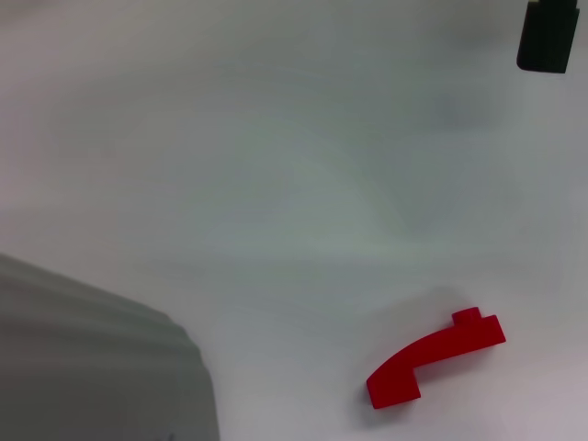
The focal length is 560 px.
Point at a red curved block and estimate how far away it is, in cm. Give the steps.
Location: (436, 356)
Edges: (370, 398), (496, 316)
Size in the image = √((496 − 370)² + (398 − 316)²) = 150 px
Actual size ≈ 4.9 cm
Distance from the camera = focal length × actual size / size in the image = 560 × 4.9 / 150 = 18.3 cm
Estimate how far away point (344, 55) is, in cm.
22.6
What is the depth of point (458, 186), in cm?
20.7
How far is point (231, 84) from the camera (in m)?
0.231
